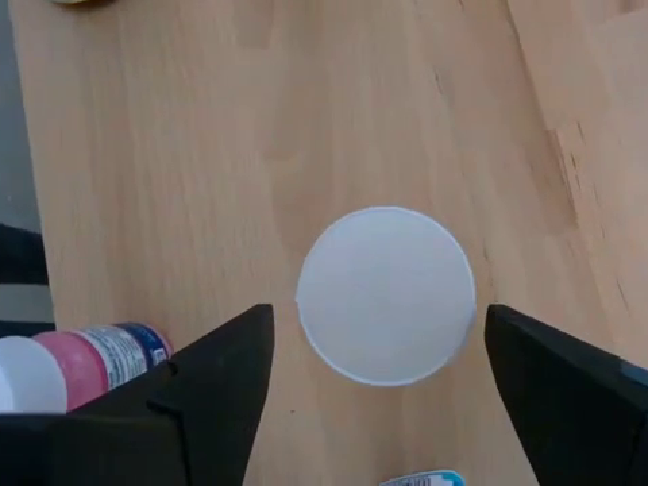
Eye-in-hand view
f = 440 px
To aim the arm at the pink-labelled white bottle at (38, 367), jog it 0.096 m to the left and 0.018 m down.
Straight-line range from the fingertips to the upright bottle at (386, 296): 0.007 m.
